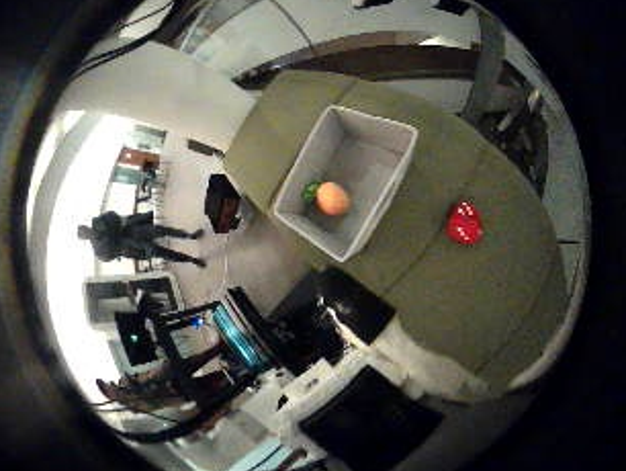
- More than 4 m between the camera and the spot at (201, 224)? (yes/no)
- no
